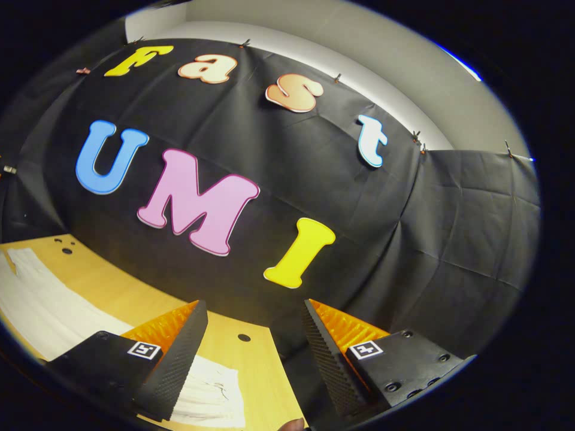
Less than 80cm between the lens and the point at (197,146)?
Yep
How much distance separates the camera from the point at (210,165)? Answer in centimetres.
58.5
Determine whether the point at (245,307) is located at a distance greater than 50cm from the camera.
Yep
